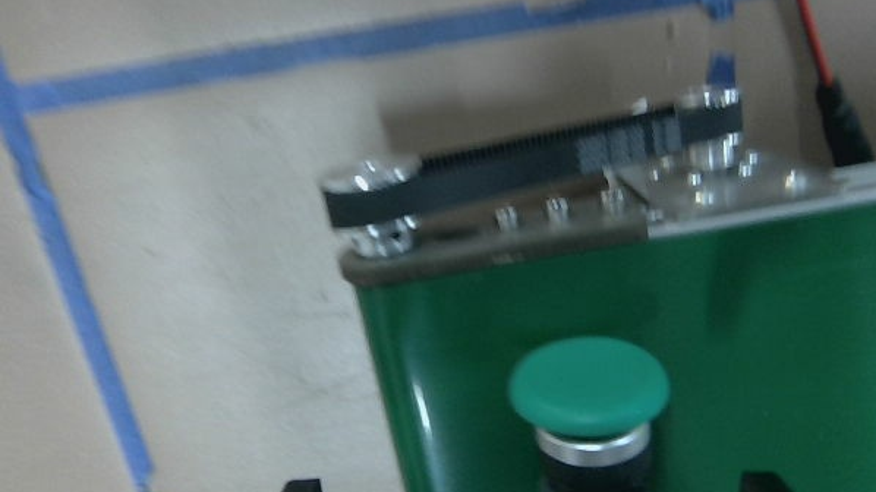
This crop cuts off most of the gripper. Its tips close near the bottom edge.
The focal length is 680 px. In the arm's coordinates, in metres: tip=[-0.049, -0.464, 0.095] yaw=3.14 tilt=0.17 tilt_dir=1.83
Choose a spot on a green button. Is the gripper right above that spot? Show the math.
Green button: at (577, 387)
Spot straight below the gripper: (512, 420)
Offset right in the picture ≈ 0.016 m
Offset up in the picture ≈ 0.016 m
Picture right, in the arm's axes = (cos(yaw), sin(yaw)) = (cos(3.14), sin(3.14)) = (-1.000, 0.002)
Picture up, in the arm's axes = (-sin(yaw), cos(yaw)) = (-0.002, -1.000)
Move = offset right × picture right + offset up × picture up = 0.016 × (-1.000, 0.002) + 0.016 × (-0.002, -1.000) = (-0.016, -0.016) m
New position = tip + move = (-0.049, -0.464) + (-0.016, -0.016) = (-0.065, -0.480) m
Distance to move = √((-0.016)² + (-0.016)²) = 0.023 m
Lined up (within 0.02 m)? 0.023 ≥ 0.02, so no
